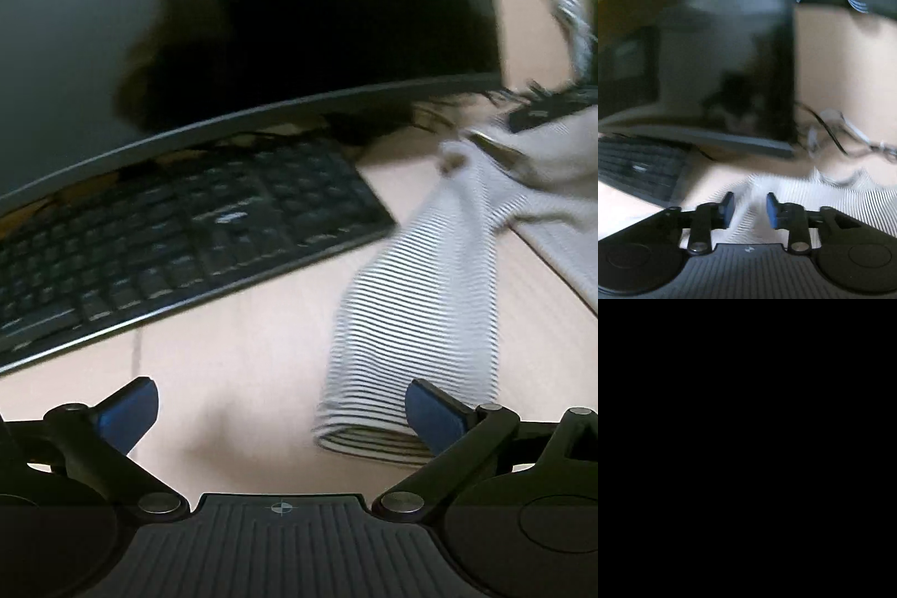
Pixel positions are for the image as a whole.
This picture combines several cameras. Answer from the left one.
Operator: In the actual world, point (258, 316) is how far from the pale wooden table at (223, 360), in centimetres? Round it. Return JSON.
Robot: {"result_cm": 4}
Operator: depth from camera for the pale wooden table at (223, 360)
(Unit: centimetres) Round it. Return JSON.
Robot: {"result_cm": 28}
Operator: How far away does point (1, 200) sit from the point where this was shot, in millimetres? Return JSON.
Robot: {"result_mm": 297}
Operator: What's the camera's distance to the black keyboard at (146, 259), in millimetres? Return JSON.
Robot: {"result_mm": 309}
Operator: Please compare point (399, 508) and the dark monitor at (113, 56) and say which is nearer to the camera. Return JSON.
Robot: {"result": "point (399, 508)"}
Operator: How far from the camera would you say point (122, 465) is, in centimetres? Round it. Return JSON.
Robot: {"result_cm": 7}
